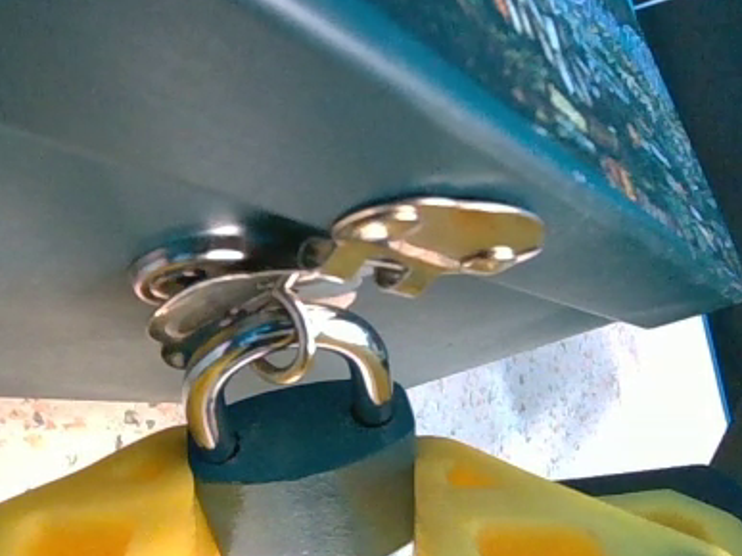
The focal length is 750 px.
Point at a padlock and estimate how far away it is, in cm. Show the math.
Location: (301, 464)
Endpoints: (190, 466), (412, 421)
Size in the image = √((412 − 190)² + (466 − 421)²) = 227 px
Real size ≈ 2.5 cm
Depth = focal length × real size / size in the image = 750 × 2.5 / 227 = 8.3 cm
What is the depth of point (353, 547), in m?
0.08
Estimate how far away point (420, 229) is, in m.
0.07
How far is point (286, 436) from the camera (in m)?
0.08
